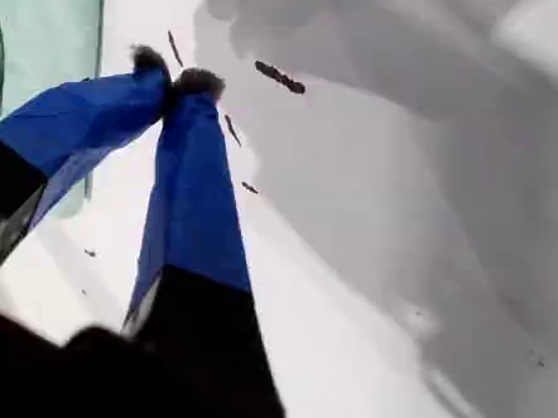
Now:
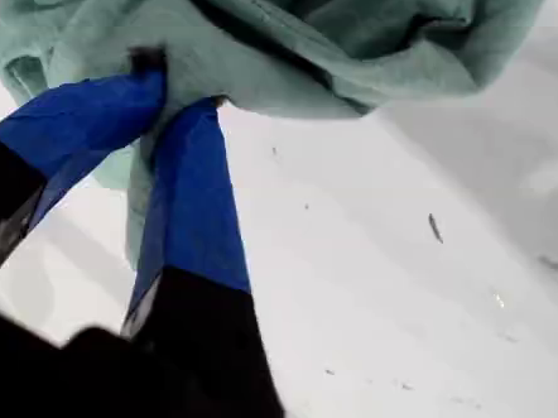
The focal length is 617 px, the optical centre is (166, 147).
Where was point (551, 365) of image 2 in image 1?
[304, 231]
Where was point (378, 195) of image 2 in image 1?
[137, 26]
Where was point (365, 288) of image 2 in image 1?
[148, 153]
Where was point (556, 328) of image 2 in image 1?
[300, 177]
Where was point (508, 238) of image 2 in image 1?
[241, 55]
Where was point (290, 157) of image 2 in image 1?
out of view
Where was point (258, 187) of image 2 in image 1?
[60, 43]
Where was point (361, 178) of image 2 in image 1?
[124, 8]
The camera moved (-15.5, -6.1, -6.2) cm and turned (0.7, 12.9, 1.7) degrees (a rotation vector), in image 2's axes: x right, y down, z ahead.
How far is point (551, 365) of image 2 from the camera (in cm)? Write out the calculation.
Match in image 1: (304, 231)
Lens distortion: small
With the camera's turn undone = (304, 231) rotated by (-0.7, -12.9, -1.7) degrees = (165, 235)
Parallax in x = 165 − 551 = -386 px
Pixels from centre = 165 − 166 = -1 px
Depth = (focal length × move right − pixels from centre × move ahead) ÷ parallax = (617 × (-15.5) − (-1) × (-6.2)) ÷ (-386) = (-9563.5 − 6.2) ÷ (-386) = -9569.7 ÷ (-386) = 24.8 cm
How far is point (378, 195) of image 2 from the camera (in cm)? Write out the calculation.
Match in image 1: (137, 26)
Lens distortion: small
With the camera's turn undone = (137, 26) rotated by (-0.7, -12.9, -1.7) degrees = (-10, 32)
Parallax in x = -10 − 378 = -388 px
Pixels from centre = -10 − 166 = -176 px
Depth = (focal length × move right − pixels from centre × move ahead) ÷ parallax = (617 × (-15.5) − (-176) × (-6.2)) ÷ (-388) = (-9563.5 − 1091.2) ÷ (-388) = -10654.7 ÷ (-388) = 27.5 cm
